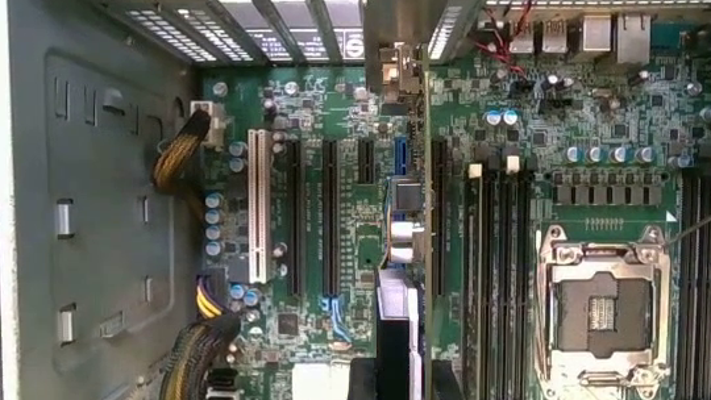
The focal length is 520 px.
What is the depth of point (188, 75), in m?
0.291
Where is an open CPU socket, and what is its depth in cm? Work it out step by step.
Location: (602, 309)
Opposite edges: (601, 385), (603, 243)
Span in pixels = √((603 - 601)² + (385 - 243)²) = 142 px
Real span ≈ 8.2 cm
Depth = focal length · real span / span in pixels = 520 · 8.2 / 142 = 30.0 cm
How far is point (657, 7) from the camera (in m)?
0.254
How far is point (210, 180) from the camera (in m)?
0.298
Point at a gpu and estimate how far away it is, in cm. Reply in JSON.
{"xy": [396, 336], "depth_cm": 13.6}
